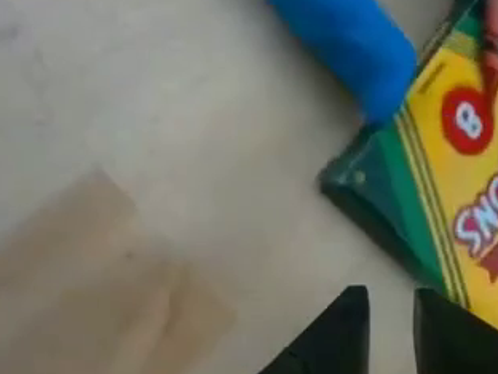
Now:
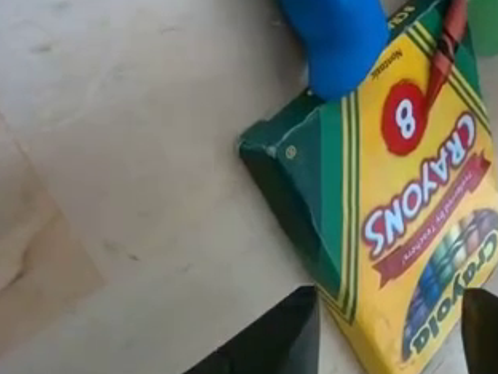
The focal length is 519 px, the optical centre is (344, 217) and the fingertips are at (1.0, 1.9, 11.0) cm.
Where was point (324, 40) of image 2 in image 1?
[360, 76]
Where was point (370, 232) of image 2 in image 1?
[463, 232]
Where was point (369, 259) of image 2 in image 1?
[470, 258]
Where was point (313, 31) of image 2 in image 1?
[347, 71]
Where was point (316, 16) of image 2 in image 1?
[344, 59]
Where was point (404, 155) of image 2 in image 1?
[478, 153]
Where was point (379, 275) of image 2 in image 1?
[486, 272]
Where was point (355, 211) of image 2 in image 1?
[440, 215]
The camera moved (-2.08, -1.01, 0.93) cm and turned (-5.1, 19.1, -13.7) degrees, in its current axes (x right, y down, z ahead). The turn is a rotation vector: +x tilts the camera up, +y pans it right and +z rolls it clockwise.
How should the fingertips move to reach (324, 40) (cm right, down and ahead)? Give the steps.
Match in image 1: (360, 76)
Lens distortion: small
With the camera's turn undone = (360, 76) rotated by (5.1, -19.1, 13.7) degrees = (224, 6)
Shift in x = 224 - 324 = -100 px
Pixels from centre = 224 - 344 = -120 px
Depth = (focal length * move right - pixels from centre * move ahead) / shift = (519 * (-2.08) - (-120) * 0.93) / (-100) = (-1079.52 - (-111.6)) / (-100) = -967.92 / (-100) = 9.7 cm
Right of the camera = (x - centre x) * depth / focal length = (324 - 344) * 9.7 / 519 = -0.4 cm
Down from the camera = (y - centre y) * depth / focal length = (40 - 217) * 9.7 / 519 = -3.3 cm
Offset = (right, down, depth) - fingertips = (-0.4, -3.3, 9.7) - (1.0, 1.9, 11.0) = (-1.4, -5.2, -1.3) cm
Between the fingers? no
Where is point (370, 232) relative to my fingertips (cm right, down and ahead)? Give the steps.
Match in image 1: (463, 232)
Lens distortion: small
With the camera's turn undone = (463, 232) rotated by (5.1, -19.1, 13.7) degrees = (288, 193)
Shift in x = 288 - 370 = -82 px
Pixels from centre = 288 - 344 = -56 px
Depth = (focal length * move right - pixels from centre * move ahead) / shift = (519 * (-2.08) - (-56) * 0.93) / (-82) = (-1079.52 - (-52.08)) / (-82) = -1027.44 / (-82) = 12.5 cm
Right of the camera = (x - centre x) * depth / focal length = (370 - 344) * 12.5 / 519 = 0.6 cm
Down from the camera = (y - centre y) * depth / focal length = (232 - 217) * 12.5 / 519 = 0.4 cm
Offset = (right, down, depth) - fingertips = (0.6, 0.4, 12.5) - (1.0, 1.9, 11.0) = (-0.4, -1.5, 1.5) cm
Between the fingers? no
